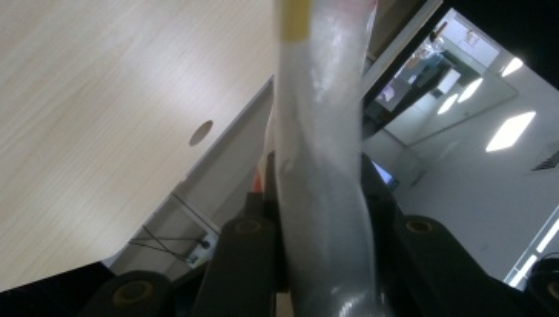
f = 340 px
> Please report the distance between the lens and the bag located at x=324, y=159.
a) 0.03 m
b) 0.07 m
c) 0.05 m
b
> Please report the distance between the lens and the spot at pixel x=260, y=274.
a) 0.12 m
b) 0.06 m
b
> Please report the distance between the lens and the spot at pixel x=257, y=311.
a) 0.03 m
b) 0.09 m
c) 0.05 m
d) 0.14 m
c
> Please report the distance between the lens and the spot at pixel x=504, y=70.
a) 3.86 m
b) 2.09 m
a
